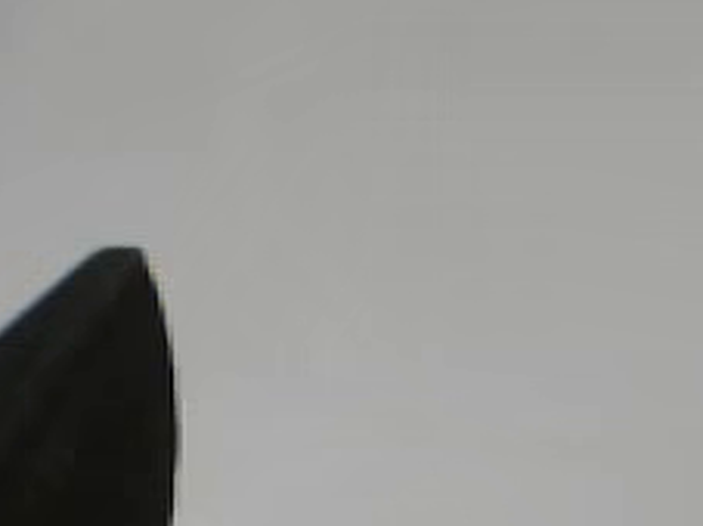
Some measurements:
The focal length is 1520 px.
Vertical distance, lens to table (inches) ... 13
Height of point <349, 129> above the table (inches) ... 0
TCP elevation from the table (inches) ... 8
